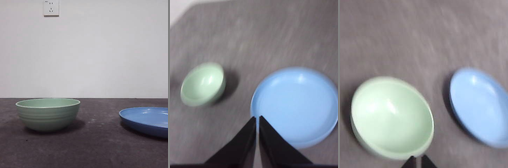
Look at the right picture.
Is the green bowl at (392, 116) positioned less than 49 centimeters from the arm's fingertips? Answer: Yep.
